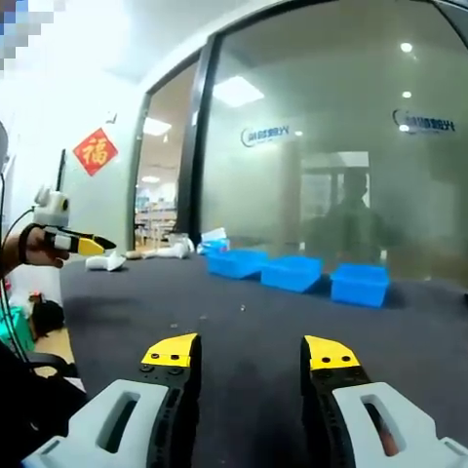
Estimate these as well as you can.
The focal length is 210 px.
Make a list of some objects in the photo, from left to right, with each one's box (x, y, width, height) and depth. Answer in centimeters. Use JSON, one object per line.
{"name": "blue plastic bin", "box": [208, 250, 60, 29], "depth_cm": 52.8}
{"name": "blue plastic bin", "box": [261, 256, 62, 36], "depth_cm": 43.5}
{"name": "blue plastic bin", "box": [331, 264, 59, 44], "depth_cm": 35.0}

